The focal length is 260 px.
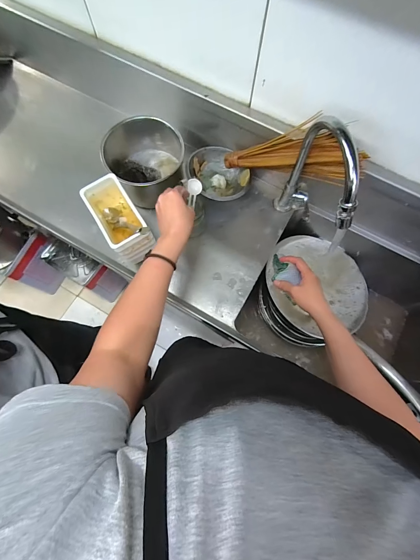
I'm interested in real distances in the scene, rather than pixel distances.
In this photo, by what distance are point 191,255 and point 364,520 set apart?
1.716ft

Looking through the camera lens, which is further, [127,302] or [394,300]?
[394,300]

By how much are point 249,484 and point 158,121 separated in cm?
64.1

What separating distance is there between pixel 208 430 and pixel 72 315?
4.751 ft

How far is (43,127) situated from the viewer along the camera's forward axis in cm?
71.6

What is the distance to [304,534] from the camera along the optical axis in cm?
14.3

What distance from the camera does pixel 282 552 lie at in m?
0.134

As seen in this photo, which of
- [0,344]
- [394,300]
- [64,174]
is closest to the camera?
[0,344]

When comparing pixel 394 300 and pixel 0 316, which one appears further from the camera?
pixel 394 300

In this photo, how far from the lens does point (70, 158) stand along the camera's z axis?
0.722m

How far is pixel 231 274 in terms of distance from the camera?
0.601 metres

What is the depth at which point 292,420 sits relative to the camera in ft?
0.644

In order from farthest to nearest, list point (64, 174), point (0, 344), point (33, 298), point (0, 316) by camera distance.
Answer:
point (33, 298)
point (64, 174)
point (0, 316)
point (0, 344)

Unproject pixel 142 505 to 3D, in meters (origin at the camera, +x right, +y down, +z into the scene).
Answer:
(-0.034, 0.114, 0.132)

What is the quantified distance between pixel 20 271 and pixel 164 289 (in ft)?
3.560

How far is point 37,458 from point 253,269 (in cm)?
52.2

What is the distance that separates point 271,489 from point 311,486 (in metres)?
0.030

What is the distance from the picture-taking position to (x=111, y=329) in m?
0.350

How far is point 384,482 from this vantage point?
17.6 cm

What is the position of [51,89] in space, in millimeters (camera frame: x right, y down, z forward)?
(-459, -552, 758)

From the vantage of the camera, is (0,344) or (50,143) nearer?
(0,344)

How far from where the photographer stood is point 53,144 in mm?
714

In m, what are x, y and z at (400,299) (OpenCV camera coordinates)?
(0.555, 0.057, 0.763)
